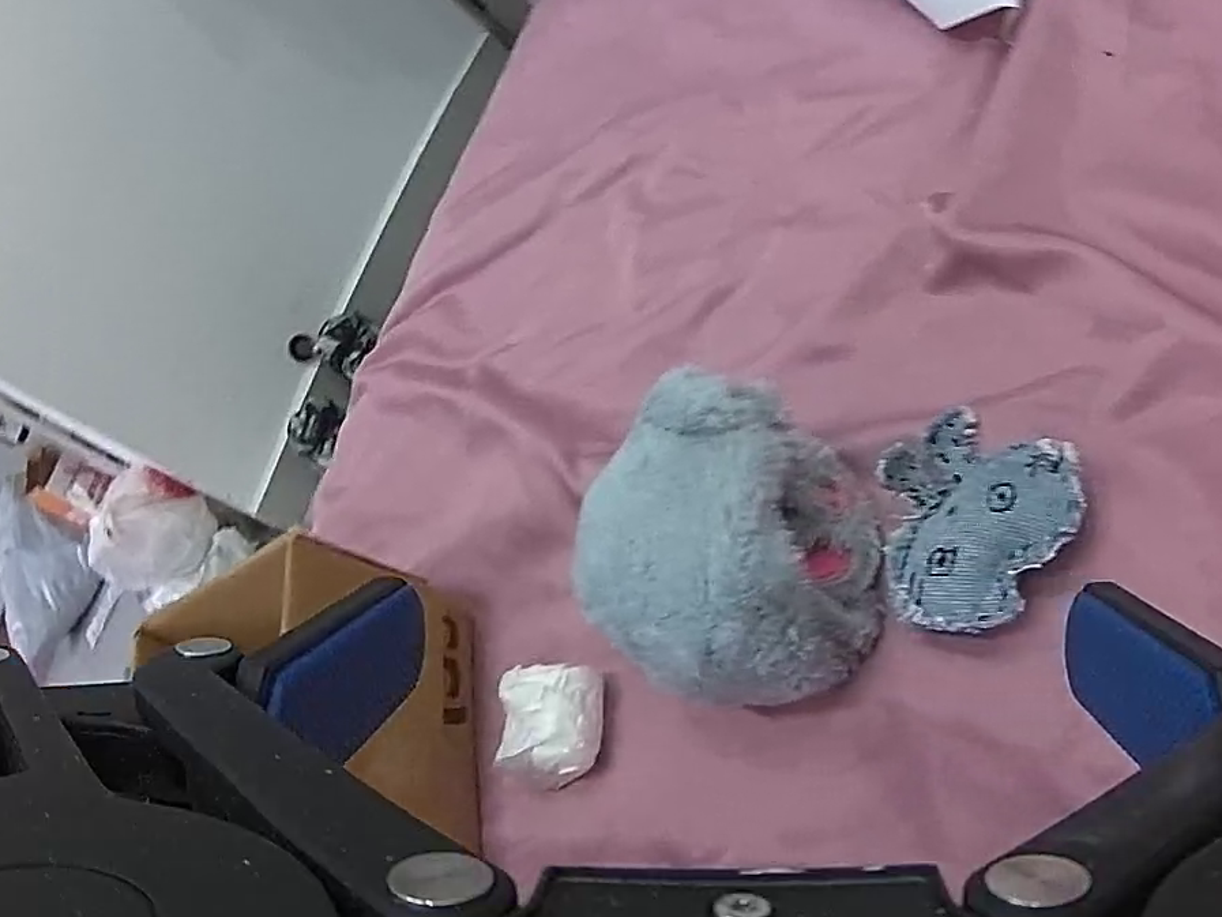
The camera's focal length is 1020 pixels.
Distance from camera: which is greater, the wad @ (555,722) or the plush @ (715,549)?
Probably the wad.
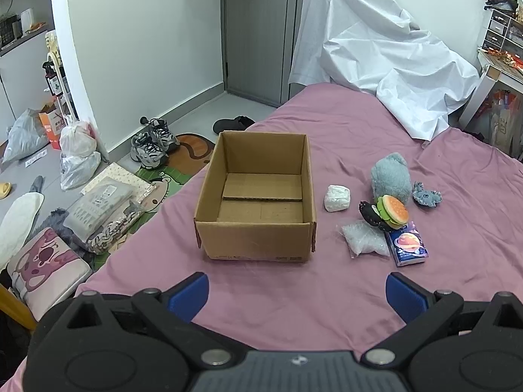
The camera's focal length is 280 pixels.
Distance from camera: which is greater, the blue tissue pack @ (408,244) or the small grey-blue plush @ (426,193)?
Probably the small grey-blue plush.
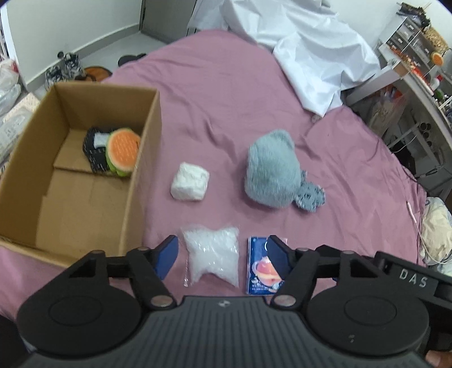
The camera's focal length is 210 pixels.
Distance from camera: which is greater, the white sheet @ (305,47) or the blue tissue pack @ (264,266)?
Probably the white sheet.
